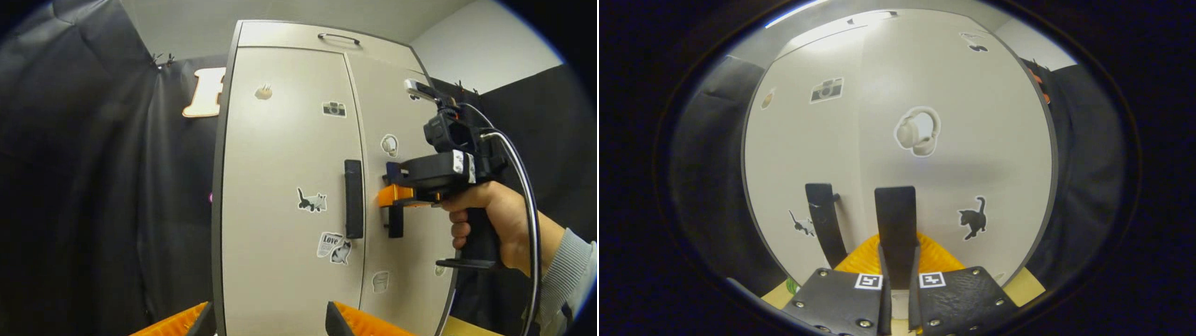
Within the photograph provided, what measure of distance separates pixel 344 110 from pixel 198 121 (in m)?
0.60

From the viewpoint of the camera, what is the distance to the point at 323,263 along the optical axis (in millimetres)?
354

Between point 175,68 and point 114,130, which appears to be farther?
point 175,68

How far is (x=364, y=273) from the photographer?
0.36 meters

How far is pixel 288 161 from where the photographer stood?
0.39m

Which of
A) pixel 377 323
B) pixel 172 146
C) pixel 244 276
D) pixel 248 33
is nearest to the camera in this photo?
pixel 377 323

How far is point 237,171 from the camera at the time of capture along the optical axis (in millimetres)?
367

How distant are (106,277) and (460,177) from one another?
86.5 centimetres

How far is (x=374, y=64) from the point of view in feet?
1.69

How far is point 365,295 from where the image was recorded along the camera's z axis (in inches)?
13.93

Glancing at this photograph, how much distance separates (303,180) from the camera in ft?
1.26

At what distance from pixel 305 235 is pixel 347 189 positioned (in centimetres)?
11.2

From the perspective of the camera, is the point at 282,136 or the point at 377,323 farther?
the point at 282,136

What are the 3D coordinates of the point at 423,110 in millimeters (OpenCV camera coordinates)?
(314, -176, 497)

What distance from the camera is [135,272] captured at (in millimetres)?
585

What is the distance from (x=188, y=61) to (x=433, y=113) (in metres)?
1.05

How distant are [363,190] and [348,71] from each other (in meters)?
0.33

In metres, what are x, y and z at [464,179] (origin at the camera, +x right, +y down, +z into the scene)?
(0.190, 0.004, 0.211)

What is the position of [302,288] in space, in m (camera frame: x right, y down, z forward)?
(0.012, 0.230, 0.338)

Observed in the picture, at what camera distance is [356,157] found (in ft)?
1.36

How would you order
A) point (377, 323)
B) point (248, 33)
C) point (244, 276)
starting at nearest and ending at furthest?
point (377, 323), point (244, 276), point (248, 33)

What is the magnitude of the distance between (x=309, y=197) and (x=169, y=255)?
645 mm

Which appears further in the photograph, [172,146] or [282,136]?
[172,146]
